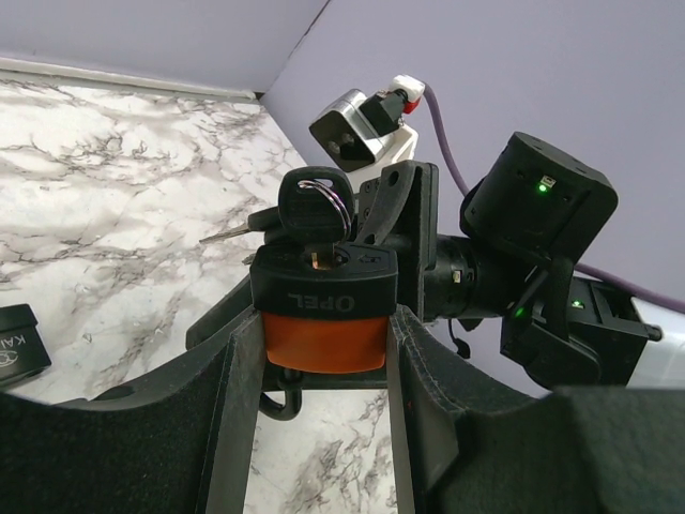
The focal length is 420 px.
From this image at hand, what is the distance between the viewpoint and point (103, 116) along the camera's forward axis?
0.478m

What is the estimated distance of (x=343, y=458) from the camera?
433 mm

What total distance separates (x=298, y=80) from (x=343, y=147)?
56.2cm

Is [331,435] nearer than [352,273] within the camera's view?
No

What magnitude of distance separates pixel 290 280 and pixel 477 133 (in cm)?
58.2

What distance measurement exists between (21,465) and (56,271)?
37.2 centimetres

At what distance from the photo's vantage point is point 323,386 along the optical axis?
168 millimetres

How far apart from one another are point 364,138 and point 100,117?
38.0 centimetres

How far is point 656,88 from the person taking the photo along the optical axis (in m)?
0.504

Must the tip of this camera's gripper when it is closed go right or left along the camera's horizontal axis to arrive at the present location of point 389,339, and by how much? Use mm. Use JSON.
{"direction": "right", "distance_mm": 20}

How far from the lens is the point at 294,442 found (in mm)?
406

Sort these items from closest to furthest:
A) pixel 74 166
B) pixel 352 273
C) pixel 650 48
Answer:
pixel 352 273
pixel 74 166
pixel 650 48

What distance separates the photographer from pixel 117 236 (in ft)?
1.320

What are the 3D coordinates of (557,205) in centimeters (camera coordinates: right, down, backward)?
(12.0, -3.3, -23.7)

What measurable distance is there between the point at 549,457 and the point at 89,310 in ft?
1.266

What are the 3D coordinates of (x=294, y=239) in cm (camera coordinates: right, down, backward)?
(-1.5, -0.7, -12.4)

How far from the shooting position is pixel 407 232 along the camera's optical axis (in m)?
0.194

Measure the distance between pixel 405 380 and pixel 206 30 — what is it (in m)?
0.637

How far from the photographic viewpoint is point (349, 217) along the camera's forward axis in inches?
4.87

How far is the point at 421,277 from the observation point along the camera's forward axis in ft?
0.618

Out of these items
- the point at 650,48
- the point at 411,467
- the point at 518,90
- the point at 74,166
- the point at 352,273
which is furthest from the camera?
the point at 518,90

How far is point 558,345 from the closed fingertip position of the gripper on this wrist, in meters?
0.169

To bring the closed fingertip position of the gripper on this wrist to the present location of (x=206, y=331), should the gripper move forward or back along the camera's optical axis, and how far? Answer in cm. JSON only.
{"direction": "forward", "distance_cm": 9.3}

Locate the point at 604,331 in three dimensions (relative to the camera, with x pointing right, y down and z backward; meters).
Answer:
(0.154, 0.041, -0.248)

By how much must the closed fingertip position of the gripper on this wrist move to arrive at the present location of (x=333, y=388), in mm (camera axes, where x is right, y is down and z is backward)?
(2, 33, -24)

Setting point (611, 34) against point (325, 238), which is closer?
point (325, 238)
